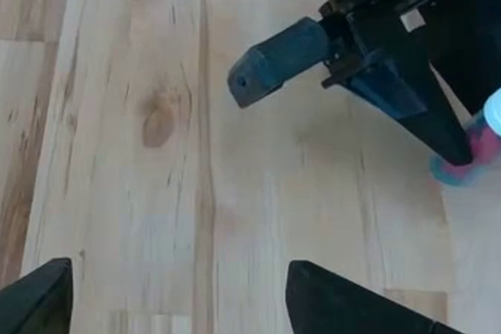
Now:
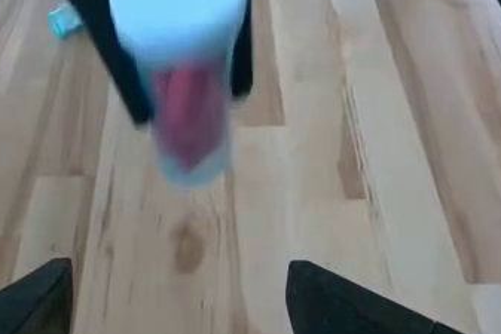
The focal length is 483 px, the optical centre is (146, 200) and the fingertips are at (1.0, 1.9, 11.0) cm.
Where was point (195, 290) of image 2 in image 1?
[162, 165]
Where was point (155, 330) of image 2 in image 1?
[118, 204]
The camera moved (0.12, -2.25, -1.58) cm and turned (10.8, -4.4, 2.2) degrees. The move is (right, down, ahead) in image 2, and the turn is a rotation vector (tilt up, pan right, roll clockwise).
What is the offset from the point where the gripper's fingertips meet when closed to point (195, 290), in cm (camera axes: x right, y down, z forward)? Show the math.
Same point in image 1: (162, 165)
Lens distortion: small
With the camera's turn undone = (162, 165) rotated by (-10.8, 4.4, -2.2) degrees = (200, 255)
Parallax in y = 255 - 290 = -35 px
Pixels from centre = 255 - 200 = 55 px
Depth = (focal length * move down - pixels from centre * move ahead) / parallax = (483 * (-2.25) - 55 * (-1.58)) / (-35) = (-1086.75 - (-86.9)) / (-35) = -999.85 / (-35) = 28.6 cm
Right of the camera = (x - centre x) * depth / focal length = (195 - 146) * 28.6 / 483 = 2.9 cm
Down from the camera = (y - centre y) * depth / focal length = (290 - 200) * 28.6 / 483 = 5.3 cm
Offset = (right, down, depth) - fingertips = (2.9, 5.3, 28.6) - (1.0, 1.9, 11.0) = (1.9, 3.4, 17.6) cm
Between the fingers? no
